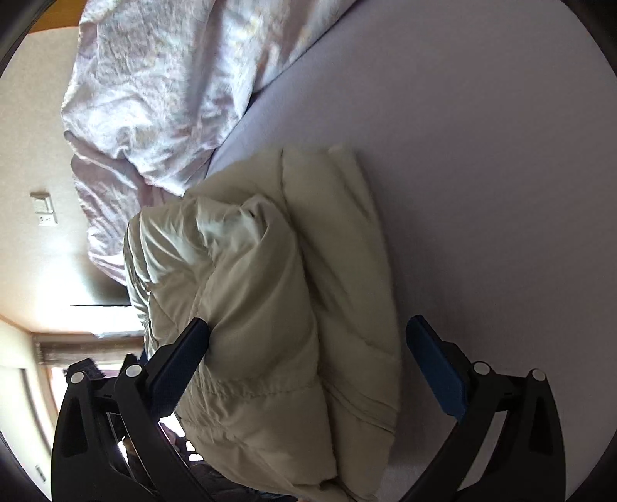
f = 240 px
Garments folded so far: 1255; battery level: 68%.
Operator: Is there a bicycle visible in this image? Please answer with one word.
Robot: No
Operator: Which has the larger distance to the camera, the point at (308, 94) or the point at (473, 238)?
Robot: the point at (308, 94)
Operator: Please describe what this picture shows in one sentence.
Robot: A beige piece of fabric lies crumpled on a smooth, greyish-purple surface beside a shiny, light-coloured cloth, with the dark jaws of a gripper in the foreground and part of a room visible at the left.
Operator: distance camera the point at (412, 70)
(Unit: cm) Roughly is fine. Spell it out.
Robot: eleven centimetres
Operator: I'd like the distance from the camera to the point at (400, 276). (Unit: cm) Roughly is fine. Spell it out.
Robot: twelve centimetres
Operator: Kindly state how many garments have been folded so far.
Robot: 1255 garments
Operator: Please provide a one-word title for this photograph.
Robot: Fabric
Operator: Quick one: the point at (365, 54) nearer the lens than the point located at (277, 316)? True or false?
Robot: false
